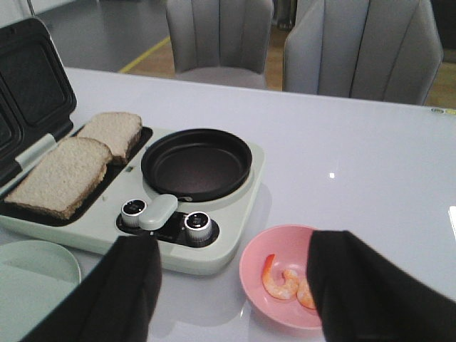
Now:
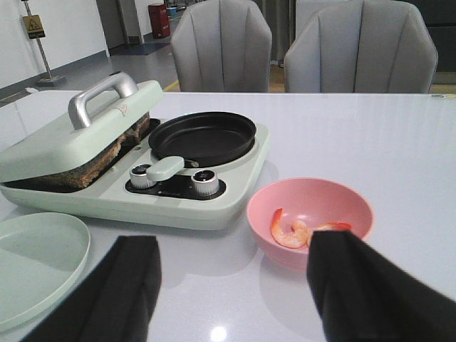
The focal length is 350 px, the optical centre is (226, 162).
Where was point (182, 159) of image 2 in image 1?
[175, 199]
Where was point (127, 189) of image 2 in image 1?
[118, 226]
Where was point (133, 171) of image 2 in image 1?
[125, 209]
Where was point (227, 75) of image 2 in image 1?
[224, 46]
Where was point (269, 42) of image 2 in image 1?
[270, 13]
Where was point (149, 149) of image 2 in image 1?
[141, 171]
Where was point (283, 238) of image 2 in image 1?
[274, 288]
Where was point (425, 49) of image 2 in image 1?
[431, 47]
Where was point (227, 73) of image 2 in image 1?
[224, 43]
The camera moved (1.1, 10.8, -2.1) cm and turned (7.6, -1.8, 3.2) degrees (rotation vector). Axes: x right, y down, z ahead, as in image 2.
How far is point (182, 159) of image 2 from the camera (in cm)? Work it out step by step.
Same point in image 1: (175, 199)
Lens distortion: small
With the camera's turn undone = (175, 199) rotated by (-7.6, 1.8, -3.2) degrees = (189, 249)
Shift in y = 249 - 159 = 90 px
Pixels from centre = 249 - 162 = 87 px
Depth = (focal length * move down - pixels from centre * move ahead) / shift = (350 * 10.8 - 87 * (-2.1)) / 90 = (3780 - (-182.7)) / 90 = 3962.7 / 90 = 44.0 cm
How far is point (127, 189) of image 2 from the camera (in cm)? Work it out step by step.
Same point in image 1: (118, 226)
Lens distortion: small
With the camera's turn undone = (118, 226) rotated by (-7.6, 1.8, -3.2) degrees = (132, 280)
Shift in y = 280 - 189 = 91 px
Pixels from centre = 280 - 162 = 118 px
Depth = (focal length * move down - pixels from centre * move ahead) / shift = (350 * 10.8 - 118 * (-2.1)) / 91 = (3780 - (-247.8)) / 91 = 4027.8 / 91 = 44.3 cm
